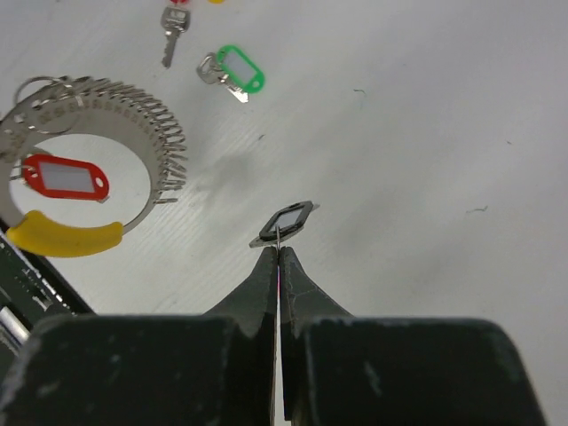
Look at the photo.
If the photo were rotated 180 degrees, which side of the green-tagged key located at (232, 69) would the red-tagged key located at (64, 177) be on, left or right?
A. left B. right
B
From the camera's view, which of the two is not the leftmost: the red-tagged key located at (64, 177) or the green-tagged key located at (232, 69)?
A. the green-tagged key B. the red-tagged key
A
